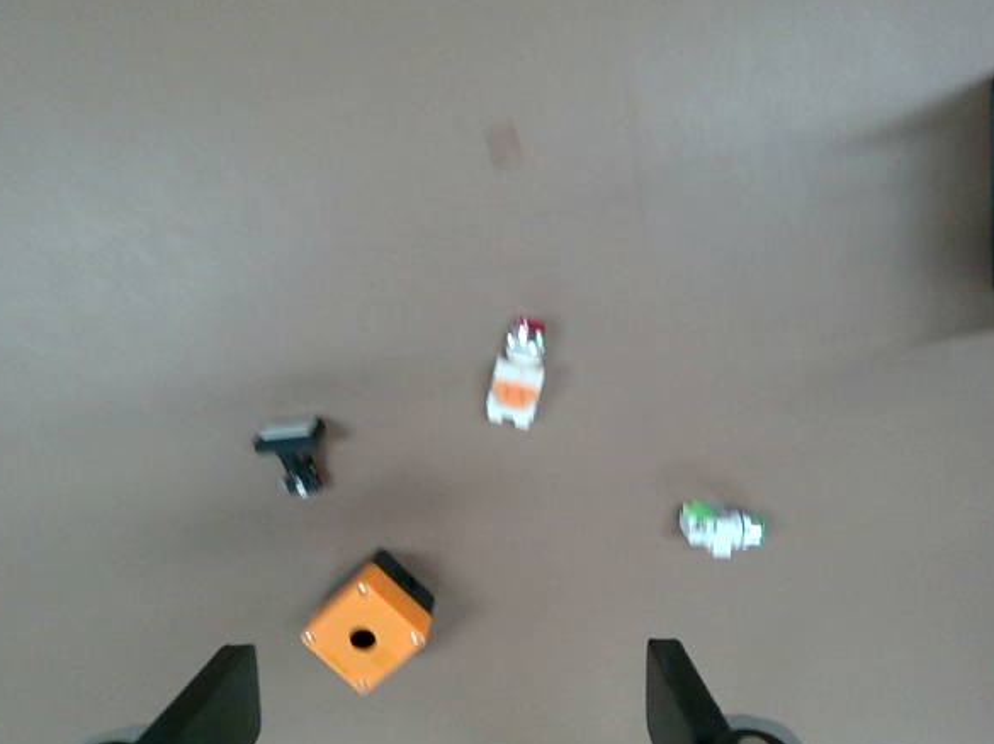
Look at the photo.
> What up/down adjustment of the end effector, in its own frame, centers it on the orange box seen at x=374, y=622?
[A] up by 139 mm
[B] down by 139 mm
[B] down by 139 mm
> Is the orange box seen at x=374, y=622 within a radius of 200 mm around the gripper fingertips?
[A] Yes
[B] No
[B] No
